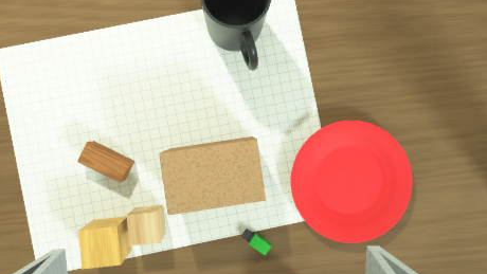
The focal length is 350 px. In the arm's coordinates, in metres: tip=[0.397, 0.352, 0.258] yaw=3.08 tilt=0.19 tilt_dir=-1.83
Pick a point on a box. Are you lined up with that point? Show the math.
Box: at (212, 175)
Spot straight below the gripper: (224, 169)
Gap right in the picture: about -0.014 m
Gap up in the picture: about -0.007 m
Picture right, in the arm's axes = (cos(yaw), sin(yaw)) = (cos(3.08), sin(3.08)) = (-0.998, 0.062)
Picture up, in the arm's axes = (-sin(yaw), cos(yaw)) = (-0.062, -0.998)
Move = gap right * picture right + gap up * picture up = -0.014 * (-0.998, 0.062) + (-0.007) * (-0.062, -0.998) = (0.014, 0.006) m
Target = tip + move = (0.397, 0.352) + (0.014, 0.006) = (0.411, 0.358) m
Distance to move = sqrt(0.014^2 + 0.006^2) = 0.015 m
Lined up (within 0.02 m)? 0.015 < 0.02, so yes
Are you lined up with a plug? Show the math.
Plug: at (257, 241)
Spot straight below the gripper: (224, 169)
Gap right in the picture: about 0.038 m
Gap up in the picture: about -0.101 m
Picture right, in the arm's axes = (cos(yaw), sin(yaw)) = (cos(3.08), sin(3.08)) = (-0.998, 0.062)
Picture up, in the arm's axes = (-sin(yaw), cos(yaw)) = (-0.062, -0.998)
Move = gap right * picture right + gap up * picture up = 0.038 * (-0.998, 0.062) + (-0.101) * (-0.062, -0.998) = (-0.032, 0.103) m
Target = tip + move = (0.397, 0.352) + (-0.032, 0.103) = (0.365, 0.455) m
Distance to move = sqrt((-0.032)^2 + 0.103^2) = 0.108 m
Lined up (within 0.02 m)? 0.108 >= 0.02, so no
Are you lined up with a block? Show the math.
Block: at (146, 225)
Spot straight below the gripper: (224, 169)
Gap right in the picture: about -0.094 m
Gap up in the picture: about -0.070 m
Picture right, in the arm's axes = (cos(yaw), sin(yaw)) = (cos(3.08), sin(3.08)) = (-0.998, 0.062)
Picture up, in the arm's axes = (-sin(yaw), cos(yaw)) = (-0.062, -0.998)
Move = gap right * picture right + gap up * picture up = -0.094 * (-0.998, 0.062) + (-0.070) * (-0.062, -0.998) = (0.098, 0.064) m
Target = tip + move = (0.397, 0.352) + (0.098, 0.064) = (0.495, 0.416) m
Distance to move = sqrt(0.098^2 + 0.064^2) = 0.117 m
Lined up (within 0.02 m)? 0.117 >= 0.02, so no
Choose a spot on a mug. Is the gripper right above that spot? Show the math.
Mug: at (236, 4)
Spot straight below the gripper: (224, 169)
Gap right in the picture: about 0.016 m
Gap up in the picture: about 0.204 m
Picture right, in the arm's axes = (cos(yaw), sin(yaw)) = (cos(3.08), sin(3.08)) = (-0.998, 0.062)
Picture up, in the arm's axes = (-sin(yaw), cos(yaw)) = (-0.062, -0.998)
Move = gap right * picture right + gap up * picture up = 0.016 * (-0.998, 0.062) + 0.204 * (-0.062, -0.998) = (-0.029, -0.203) m
Target = tip + move = (0.397, 0.352) + (-0.029, -0.203) = (0.368, 0.149) m
Distance to move = sqrt((-0.029)^2 + (-0.203)^2) = 0.205 m
Lined up (within 0.02 m)? 0.205 >= 0.02, so no
